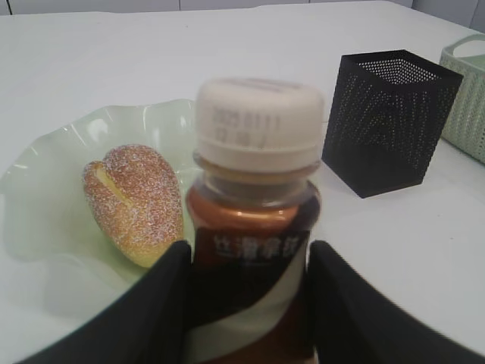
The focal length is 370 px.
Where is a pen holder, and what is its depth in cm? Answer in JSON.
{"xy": [395, 96], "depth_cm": 28.4}
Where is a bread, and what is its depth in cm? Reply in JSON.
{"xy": [132, 192], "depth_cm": 24.2}
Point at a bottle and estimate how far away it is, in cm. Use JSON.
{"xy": [253, 202], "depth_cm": 9.4}
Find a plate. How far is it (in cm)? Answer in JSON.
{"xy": [66, 268], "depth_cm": 25.9}
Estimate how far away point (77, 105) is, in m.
0.467
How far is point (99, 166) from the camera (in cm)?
26.6
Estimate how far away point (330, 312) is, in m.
0.092
